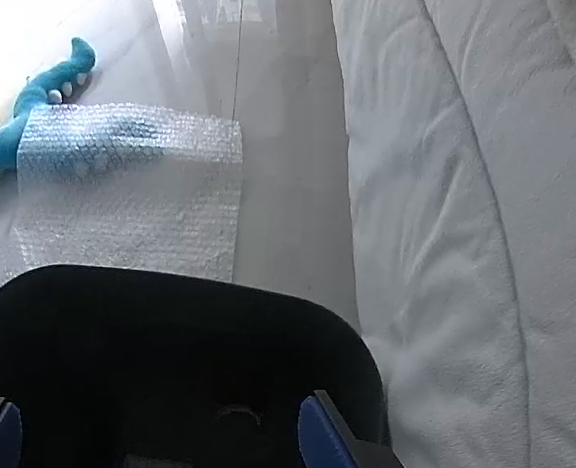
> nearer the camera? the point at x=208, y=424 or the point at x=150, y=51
The point at x=208, y=424
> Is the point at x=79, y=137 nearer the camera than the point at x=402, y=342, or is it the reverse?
The point at x=402, y=342
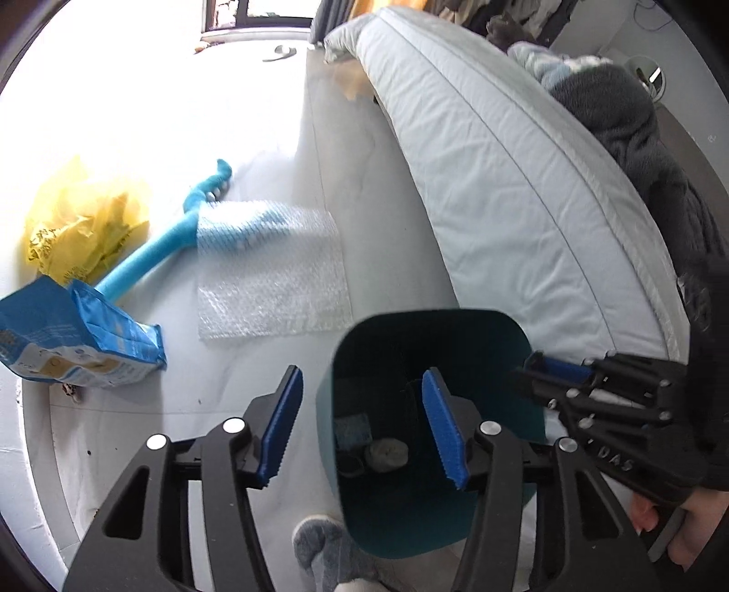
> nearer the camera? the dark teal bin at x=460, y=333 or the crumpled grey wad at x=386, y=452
The dark teal bin
